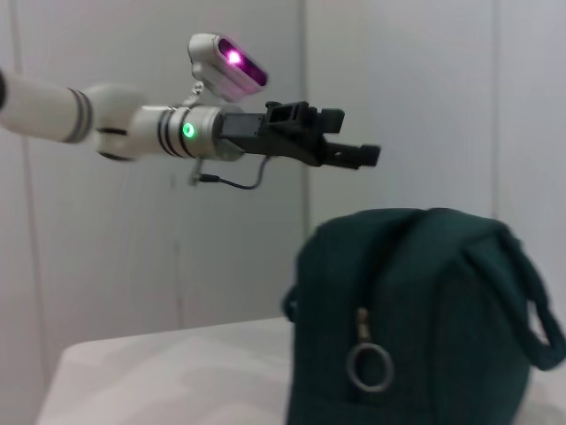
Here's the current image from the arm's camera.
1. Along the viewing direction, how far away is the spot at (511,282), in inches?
14.6 inches
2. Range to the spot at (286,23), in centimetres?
129.9 centimetres
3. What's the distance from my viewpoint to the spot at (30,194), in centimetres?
135.5 centimetres
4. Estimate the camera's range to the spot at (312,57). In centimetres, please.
116.0 centimetres
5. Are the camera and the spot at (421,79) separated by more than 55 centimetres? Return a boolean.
True
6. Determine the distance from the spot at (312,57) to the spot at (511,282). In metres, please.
0.884 metres
